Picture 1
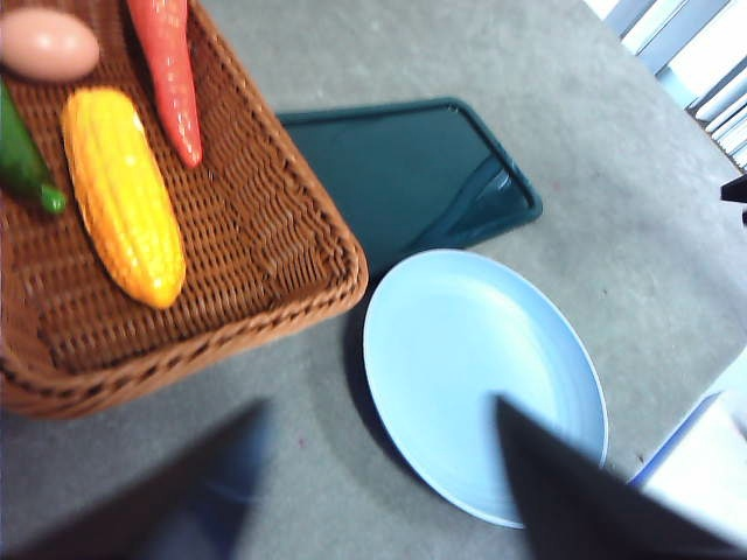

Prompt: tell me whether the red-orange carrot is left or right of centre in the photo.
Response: left

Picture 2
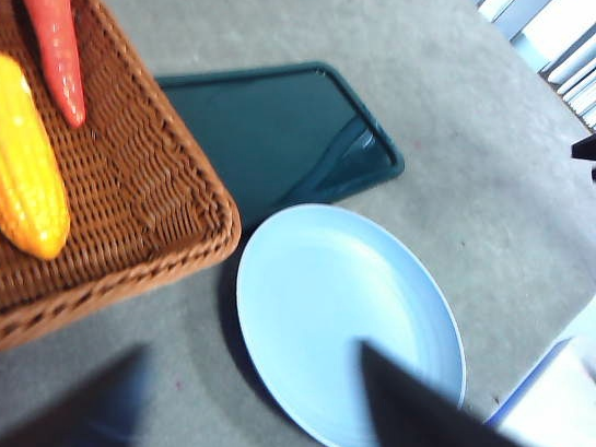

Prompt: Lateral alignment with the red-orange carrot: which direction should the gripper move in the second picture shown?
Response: left

